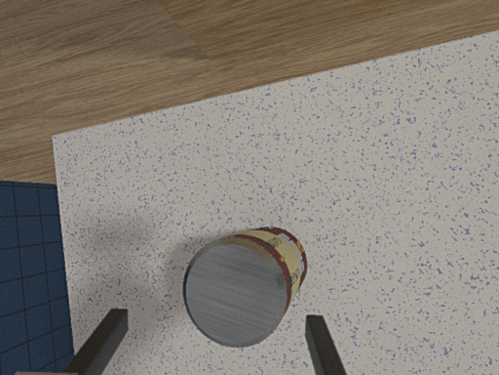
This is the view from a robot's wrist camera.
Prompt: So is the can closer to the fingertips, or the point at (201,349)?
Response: the can

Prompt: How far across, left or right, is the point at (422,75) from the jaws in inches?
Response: right: 6.3 inches

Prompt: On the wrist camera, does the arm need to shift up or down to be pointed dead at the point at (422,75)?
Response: up

